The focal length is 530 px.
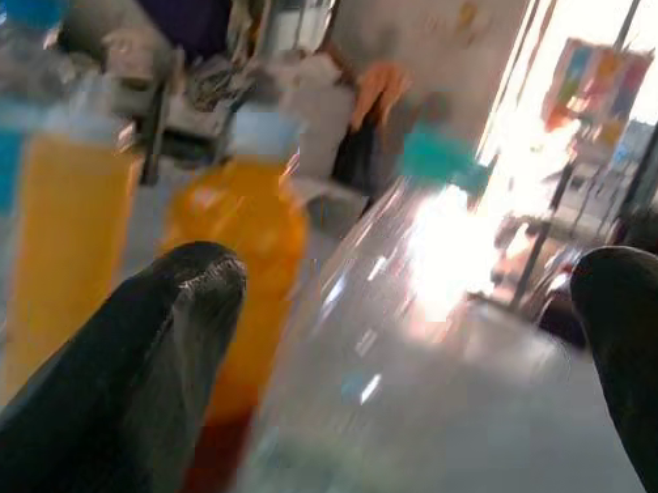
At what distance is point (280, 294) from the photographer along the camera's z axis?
216 mm

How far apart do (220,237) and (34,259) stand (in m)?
0.116

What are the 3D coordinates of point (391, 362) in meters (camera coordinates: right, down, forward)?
(0.019, 0.035, 0.161)

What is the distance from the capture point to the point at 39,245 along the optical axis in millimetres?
264

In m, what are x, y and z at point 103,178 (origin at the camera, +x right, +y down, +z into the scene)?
(-0.107, -0.033, 0.259)

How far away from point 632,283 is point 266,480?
14.6 centimetres

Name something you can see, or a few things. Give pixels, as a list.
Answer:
- clear bottle (389, 355)

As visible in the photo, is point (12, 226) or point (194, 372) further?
point (12, 226)

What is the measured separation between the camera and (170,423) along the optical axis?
71mm

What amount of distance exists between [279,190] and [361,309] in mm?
72

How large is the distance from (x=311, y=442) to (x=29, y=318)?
0.595 feet

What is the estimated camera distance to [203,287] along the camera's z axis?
0.081 metres

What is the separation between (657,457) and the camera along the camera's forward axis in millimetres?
71

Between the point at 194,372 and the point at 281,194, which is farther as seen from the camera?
the point at 281,194

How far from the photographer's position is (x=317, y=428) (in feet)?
0.566

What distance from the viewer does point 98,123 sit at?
25.6 cm

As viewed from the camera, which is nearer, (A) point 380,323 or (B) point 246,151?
(A) point 380,323

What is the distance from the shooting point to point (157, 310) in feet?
0.230
